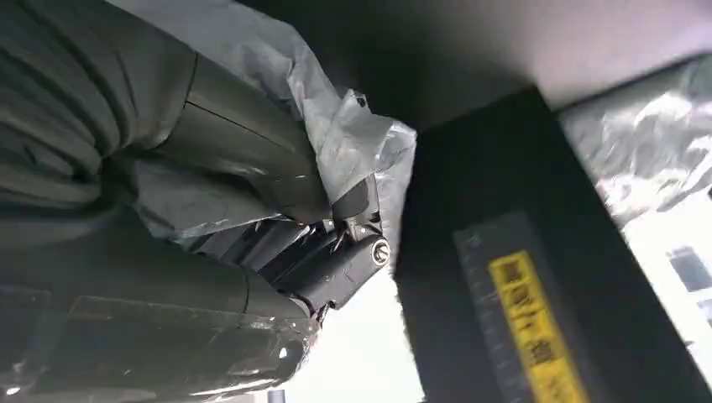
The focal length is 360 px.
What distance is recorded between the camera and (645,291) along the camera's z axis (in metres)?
0.21

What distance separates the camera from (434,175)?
0.30m

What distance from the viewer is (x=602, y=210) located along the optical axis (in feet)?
0.80

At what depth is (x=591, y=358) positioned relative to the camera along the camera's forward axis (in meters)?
0.21

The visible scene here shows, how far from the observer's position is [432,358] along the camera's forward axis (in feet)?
0.81

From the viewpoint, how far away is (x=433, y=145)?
0.31m

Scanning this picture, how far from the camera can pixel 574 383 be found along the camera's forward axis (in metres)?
0.21
